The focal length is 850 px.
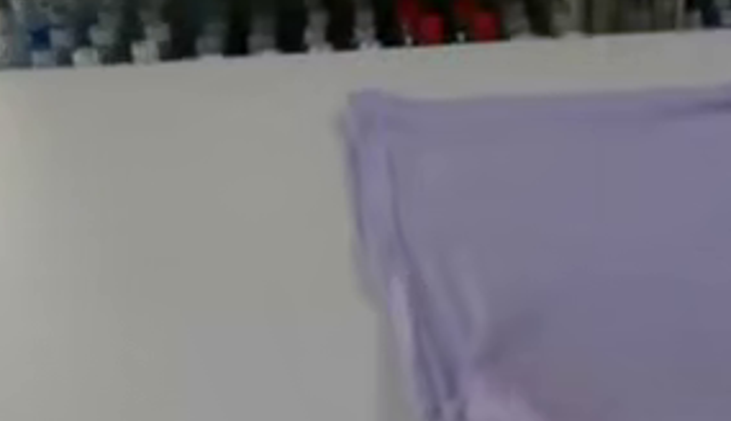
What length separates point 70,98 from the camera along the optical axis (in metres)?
0.62

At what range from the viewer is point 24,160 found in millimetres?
550

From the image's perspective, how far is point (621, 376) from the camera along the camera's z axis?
350 millimetres

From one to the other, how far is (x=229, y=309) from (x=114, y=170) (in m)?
0.16

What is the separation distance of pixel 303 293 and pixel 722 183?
246mm

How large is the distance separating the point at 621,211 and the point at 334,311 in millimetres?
168

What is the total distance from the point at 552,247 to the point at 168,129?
0.878 ft

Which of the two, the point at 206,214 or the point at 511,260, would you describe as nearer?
the point at 511,260

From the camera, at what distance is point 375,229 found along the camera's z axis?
452 millimetres

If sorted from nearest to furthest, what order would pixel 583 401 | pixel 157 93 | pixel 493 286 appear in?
pixel 583 401
pixel 493 286
pixel 157 93

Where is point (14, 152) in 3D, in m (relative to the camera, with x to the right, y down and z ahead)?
(-0.207, -0.032, 0.557)

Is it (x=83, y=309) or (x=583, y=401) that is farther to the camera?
(x=83, y=309)

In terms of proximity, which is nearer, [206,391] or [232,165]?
[206,391]

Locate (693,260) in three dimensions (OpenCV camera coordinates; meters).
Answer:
(0.167, 0.025, 0.413)

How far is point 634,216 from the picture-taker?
0.45 meters

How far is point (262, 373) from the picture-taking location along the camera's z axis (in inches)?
14.78

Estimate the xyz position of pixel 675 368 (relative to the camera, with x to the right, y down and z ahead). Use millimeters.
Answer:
(135, 68, 349)

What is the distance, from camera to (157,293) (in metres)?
0.43

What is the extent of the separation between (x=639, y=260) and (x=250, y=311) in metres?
0.19

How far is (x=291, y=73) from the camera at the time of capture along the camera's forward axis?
0.63m

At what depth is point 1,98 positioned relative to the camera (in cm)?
62.2

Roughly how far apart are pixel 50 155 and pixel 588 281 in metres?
0.34

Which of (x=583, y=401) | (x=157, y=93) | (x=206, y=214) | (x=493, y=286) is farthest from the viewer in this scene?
(x=157, y=93)
